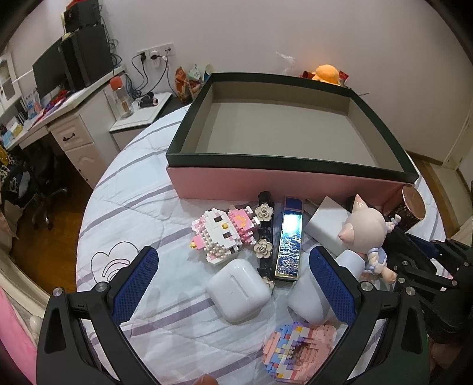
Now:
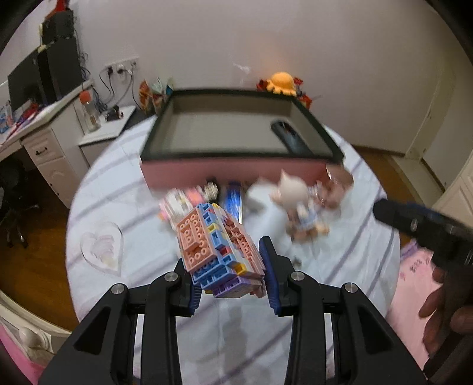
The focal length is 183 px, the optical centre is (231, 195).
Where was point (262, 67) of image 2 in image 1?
[306, 59]
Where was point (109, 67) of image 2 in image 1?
[142, 53]
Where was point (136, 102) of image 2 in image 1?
[172, 88]
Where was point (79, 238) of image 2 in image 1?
[90, 253]
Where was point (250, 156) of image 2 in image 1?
[318, 169]
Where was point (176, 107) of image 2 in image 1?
[216, 93]
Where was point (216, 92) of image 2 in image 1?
[264, 79]
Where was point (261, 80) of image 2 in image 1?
[305, 72]
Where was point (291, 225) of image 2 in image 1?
hidden
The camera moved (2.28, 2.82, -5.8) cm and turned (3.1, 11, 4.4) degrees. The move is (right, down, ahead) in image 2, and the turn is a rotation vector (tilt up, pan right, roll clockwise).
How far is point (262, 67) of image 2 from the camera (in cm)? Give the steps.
In image 1: (306, 59)
Lens distortion: too large to triangulate
Estimated depth ≈ 98.9 cm
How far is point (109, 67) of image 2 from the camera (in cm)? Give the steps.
In image 1: (142, 53)
Lens distortion: too large to triangulate
Estimated depth ≈ 75.9 cm
